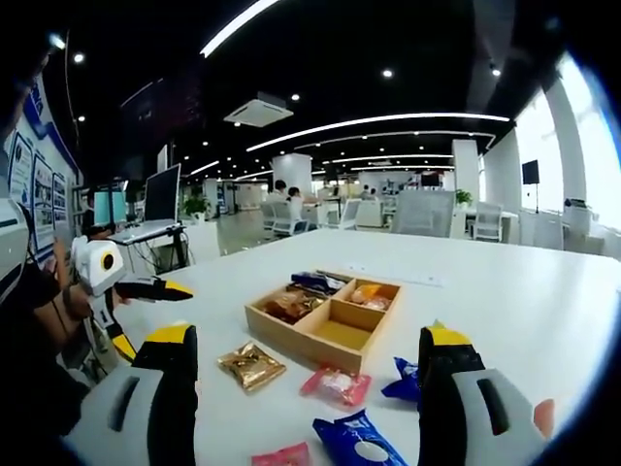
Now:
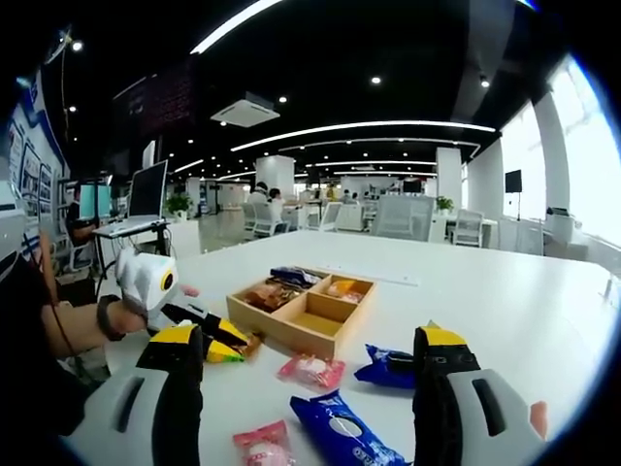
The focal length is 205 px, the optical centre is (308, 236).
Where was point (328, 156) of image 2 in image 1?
[344, 152]
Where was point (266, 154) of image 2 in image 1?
[282, 153]
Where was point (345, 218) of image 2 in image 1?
[365, 215]
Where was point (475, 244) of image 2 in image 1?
[495, 238]
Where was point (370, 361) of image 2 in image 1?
[398, 376]
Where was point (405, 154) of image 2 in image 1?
[421, 148]
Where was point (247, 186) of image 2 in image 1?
[265, 186]
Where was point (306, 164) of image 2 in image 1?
[323, 161]
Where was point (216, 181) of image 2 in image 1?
[233, 181]
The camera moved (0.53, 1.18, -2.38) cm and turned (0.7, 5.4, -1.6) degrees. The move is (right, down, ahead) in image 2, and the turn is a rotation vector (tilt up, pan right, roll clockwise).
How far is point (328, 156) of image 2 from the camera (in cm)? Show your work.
Same point in image 1: (344, 152)
Lens distortion: too large to triangulate
Estimated depth ~ 550.4 cm
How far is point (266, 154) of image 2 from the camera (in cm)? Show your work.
Same point in image 1: (282, 153)
Lens distortion: too large to triangulate
Estimated depth ~ 538.4 cm
